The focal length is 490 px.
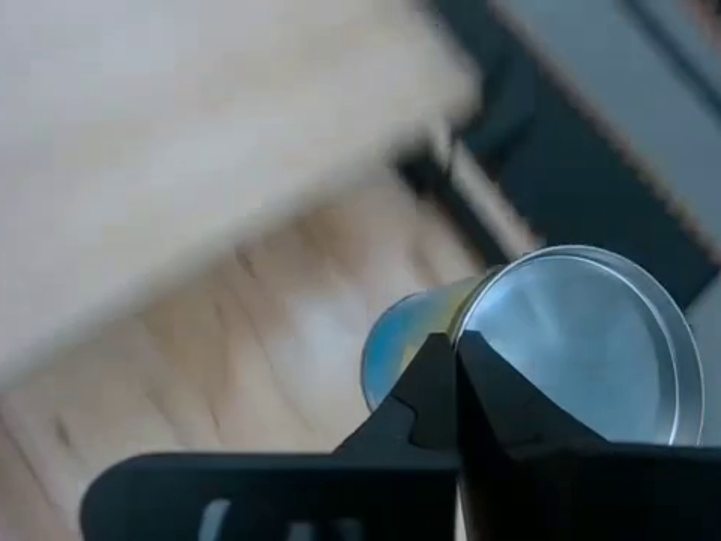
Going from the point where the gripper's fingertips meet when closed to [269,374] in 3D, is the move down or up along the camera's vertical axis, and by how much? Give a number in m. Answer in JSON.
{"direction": "down", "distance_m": 0.026}

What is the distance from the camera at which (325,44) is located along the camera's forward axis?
0.793 ft

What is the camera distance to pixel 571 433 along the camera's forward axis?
60 mm

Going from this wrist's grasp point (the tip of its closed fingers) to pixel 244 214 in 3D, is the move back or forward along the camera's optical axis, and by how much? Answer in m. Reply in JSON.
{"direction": "forward", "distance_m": 0.109}

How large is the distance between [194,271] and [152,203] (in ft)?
0.113

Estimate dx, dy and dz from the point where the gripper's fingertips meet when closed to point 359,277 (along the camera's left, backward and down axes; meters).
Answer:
(0.019, -0.119, -0.016)

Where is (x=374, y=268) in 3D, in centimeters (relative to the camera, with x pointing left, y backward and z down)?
(-0.7, -22.9, -0.1)

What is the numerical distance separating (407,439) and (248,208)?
174mm

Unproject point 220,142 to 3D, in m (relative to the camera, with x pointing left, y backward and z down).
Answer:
(0.063, -0.223, -0.058)

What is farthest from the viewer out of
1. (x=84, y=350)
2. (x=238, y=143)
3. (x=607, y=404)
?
(x=238, y=143)

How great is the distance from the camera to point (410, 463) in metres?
0.034

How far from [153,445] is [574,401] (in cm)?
16.7

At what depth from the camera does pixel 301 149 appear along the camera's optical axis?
0.227 m

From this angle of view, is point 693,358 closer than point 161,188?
Yes

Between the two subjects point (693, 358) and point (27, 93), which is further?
point (27, 93)

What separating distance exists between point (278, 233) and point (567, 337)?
14.1cm

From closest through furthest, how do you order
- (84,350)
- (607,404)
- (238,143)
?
(607,404) < (84,350) < (238,143)

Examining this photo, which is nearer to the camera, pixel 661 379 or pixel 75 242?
pixel 661 379

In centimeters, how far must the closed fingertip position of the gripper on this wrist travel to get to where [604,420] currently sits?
4.7

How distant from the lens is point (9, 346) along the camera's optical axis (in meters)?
0.193

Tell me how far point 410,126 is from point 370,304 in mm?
90

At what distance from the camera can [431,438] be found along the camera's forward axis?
0.060 m

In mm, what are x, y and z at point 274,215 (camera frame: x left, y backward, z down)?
(38, -219, -24)

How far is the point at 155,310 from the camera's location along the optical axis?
0.686ft

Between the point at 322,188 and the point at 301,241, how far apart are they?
26mm

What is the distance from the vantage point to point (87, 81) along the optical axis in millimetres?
221

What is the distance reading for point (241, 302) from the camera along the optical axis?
218mm
